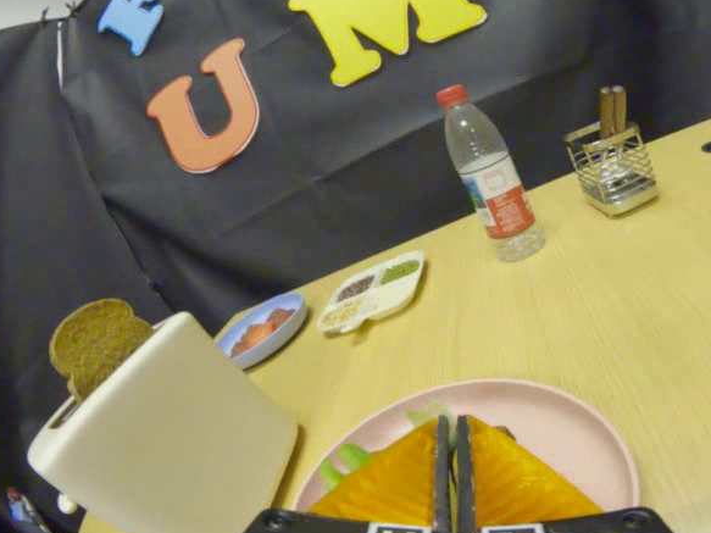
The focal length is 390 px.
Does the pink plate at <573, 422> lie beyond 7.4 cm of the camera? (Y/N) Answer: Y.
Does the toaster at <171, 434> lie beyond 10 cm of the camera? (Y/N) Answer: Y.
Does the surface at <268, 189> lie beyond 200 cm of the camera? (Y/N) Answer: N.
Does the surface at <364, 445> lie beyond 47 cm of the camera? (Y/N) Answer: N.
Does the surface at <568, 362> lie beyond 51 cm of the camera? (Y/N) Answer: N.
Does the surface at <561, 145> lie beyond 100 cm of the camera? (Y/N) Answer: N.
